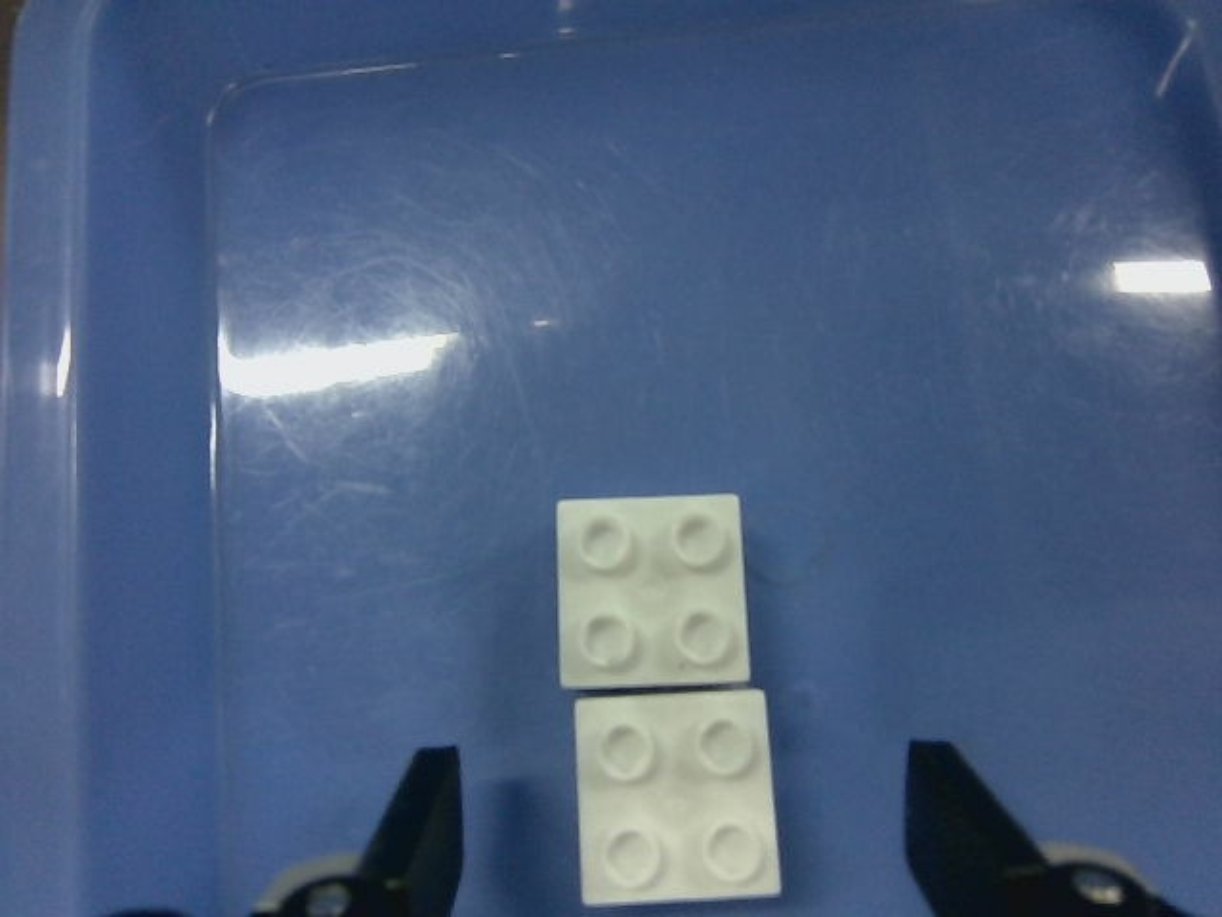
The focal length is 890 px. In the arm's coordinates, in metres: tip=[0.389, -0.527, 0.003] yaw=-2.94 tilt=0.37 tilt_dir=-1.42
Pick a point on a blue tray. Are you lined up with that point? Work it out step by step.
Blue tray: pixel (863, 268)
Spot straight below the gripper: (680, 778)
Error right in the image: about 0.042 m
Error up in the image: about 0.099 m
Image right, in the arm's axes = (cos(yaw), sin(yaw)) = (cos(-2.94), sin(-2.94)) = (-0.980, -0.200)
Image up, in the arm's axes = (-sin(yaw), cos(yaw)) = (0.200, -0.980)
Move = error right * image right + error up * image up = 0.042 * (-0.980, -0.200) + 0.099 * (0.200, -0.980) = (-0.021, -0.105) m
Goal = tip + move = (0.389, -0.527) + (-0.021, -0.105) = (0.368, -0.632) m
Distance to move = sqrt((-0.021)^2 + (-0.105)^2) = 0.107 m
Lined up (within 0.02 m)? 0.107 >= 0.02, so no
